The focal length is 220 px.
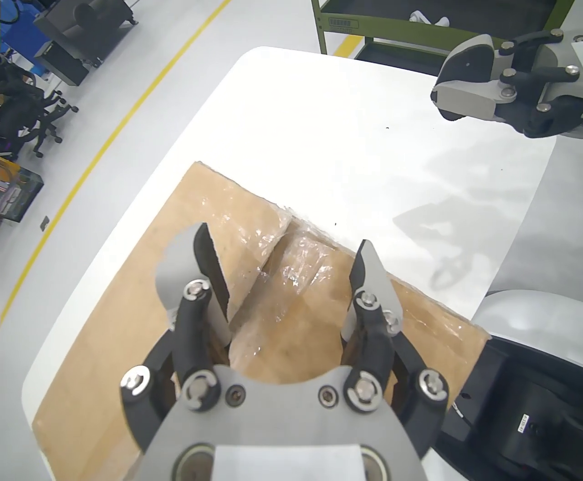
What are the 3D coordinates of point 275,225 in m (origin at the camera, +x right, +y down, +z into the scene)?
(-0.006, -0.013, 0.150)

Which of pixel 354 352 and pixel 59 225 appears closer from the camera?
pixel 354 352

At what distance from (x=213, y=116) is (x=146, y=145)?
57.82 inches

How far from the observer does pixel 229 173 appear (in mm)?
398

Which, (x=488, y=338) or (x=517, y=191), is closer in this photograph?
(x=488, y=338)

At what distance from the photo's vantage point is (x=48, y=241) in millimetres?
1620

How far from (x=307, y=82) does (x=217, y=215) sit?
0.379 m

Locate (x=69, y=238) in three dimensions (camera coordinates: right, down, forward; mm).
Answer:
(-1600, -38, 1534)

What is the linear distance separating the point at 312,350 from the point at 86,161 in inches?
98.51

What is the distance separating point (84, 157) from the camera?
70.83 inches

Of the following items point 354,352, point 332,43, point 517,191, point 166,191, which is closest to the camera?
point 354,352

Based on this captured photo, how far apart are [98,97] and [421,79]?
3.034 meters

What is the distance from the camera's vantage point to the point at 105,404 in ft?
0.520

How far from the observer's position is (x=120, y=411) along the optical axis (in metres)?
0.153

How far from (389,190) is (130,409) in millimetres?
332

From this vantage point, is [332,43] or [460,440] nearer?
[460,440]

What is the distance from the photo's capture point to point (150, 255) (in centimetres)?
18.3

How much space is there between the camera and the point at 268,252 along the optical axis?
14.6 centimetres

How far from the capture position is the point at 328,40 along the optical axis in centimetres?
131.0

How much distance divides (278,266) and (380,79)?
1.317 feet

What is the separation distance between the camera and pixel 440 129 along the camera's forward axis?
0.302 meters

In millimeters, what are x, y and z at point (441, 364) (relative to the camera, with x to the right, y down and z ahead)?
(80, 61, 105)

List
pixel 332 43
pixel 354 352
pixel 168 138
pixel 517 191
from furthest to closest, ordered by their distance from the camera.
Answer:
pixel 168 138, pixel 332 43, pixel 517 191, pixel 354 352
